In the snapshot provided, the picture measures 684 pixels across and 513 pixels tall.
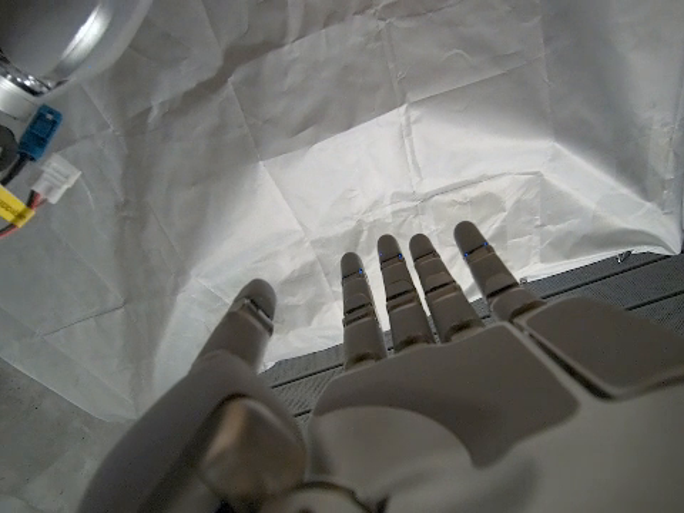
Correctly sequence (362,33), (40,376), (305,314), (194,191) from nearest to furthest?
(362,33) → (194,191) → (305,314) → (40,376)

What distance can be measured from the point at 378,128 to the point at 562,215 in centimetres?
43.8

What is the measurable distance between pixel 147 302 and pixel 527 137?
2.722 ft

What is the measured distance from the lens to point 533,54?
1.564 feet

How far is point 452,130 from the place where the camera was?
51.6cm

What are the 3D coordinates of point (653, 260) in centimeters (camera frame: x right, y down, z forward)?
(166.1, 1.8, 160.1)

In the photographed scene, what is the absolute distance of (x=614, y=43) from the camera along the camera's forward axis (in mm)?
490

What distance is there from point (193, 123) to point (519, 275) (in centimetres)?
71.1

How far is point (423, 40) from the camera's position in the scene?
459mm

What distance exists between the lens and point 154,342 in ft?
2.616

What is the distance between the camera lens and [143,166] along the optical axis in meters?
0.574

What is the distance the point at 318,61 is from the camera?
47.3 cm

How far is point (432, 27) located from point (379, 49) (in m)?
0.079

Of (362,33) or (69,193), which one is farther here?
(69,193)

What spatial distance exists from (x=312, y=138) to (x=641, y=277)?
6.402 ft

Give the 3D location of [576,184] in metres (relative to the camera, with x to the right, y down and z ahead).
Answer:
(0.459, -0.129, 0.598)

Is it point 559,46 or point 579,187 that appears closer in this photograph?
point 559,46

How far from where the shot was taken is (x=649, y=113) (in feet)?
1.745

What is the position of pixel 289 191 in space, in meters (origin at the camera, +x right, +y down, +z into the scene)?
(-0.090, -0.105, 0.570)

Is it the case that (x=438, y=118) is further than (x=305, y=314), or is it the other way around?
(x=305, y=314)

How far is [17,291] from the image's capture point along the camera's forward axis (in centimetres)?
75.7

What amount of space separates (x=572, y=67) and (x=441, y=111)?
0.220m

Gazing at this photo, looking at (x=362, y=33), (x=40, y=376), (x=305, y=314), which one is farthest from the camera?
(x=40, y=376)
